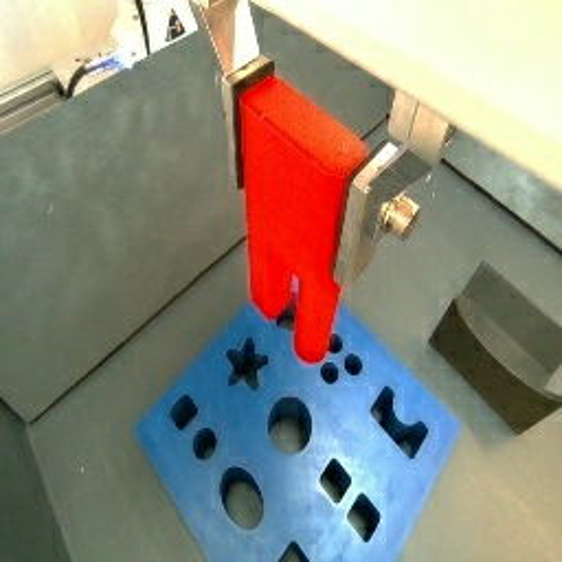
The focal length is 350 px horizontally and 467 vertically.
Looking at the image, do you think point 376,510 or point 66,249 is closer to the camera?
point 376,510

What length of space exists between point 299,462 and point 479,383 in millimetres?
225

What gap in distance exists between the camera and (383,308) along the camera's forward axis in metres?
0.447

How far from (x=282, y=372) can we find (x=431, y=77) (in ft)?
0.998

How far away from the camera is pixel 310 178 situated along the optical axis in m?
0.123

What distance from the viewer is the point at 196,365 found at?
0.359 metres

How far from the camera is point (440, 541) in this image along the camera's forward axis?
331 mm

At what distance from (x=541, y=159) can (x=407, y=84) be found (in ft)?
0.091

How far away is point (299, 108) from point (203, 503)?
0.882ft

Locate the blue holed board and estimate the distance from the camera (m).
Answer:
[172, 413], 0.340 m

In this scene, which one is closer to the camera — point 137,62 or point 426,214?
point 137,62

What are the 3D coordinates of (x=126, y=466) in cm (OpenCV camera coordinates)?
(-15.7, 14.5, 36.1)

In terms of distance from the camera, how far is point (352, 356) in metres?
0.367

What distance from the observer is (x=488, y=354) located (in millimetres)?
361

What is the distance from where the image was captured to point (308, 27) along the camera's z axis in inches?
3.31

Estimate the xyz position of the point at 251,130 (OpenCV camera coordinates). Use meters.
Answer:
(-0.009, -0.046, 0.137)

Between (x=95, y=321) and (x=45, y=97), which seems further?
(x=45, y=97)

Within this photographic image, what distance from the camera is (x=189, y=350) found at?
42.0cm
